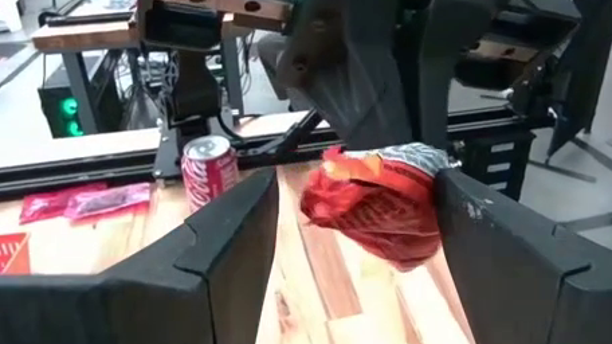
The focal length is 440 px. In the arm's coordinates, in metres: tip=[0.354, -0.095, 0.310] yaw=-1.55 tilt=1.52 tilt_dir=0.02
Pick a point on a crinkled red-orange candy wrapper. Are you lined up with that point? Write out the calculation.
Crinkled red-orange candy wrapper: at (376, 199)
Going straight down, the gripper lands at: (362, 223)
Gap right in the image ≈ 0.004 m
Gap up in the image ≈ 0.003 m
Image right, in the arm's axes = (cos(yaw), sin(yaw)) = (cos(-1.55), sin(-1.55)) = (0.021, -1.000)
Image up, in the arm's axes = (-sin(yaw), cos(yaw)) = (1.000, 0.021)
Move = gap right × image right + gap up × image up = 0.004 × (0.021, -1.000) + 0.003 × (1.000, 0.021) = (0.003, -0.004) m
Target = tip + move = (0.354, -0.095) + (0.003, -0.004) = (0.357, -0.099) m
Length of the move = √(0.003² + (-0.004)²) = 0.005 m
Lined up (within 0.02 m)? 0.005 < 0.02, so yes
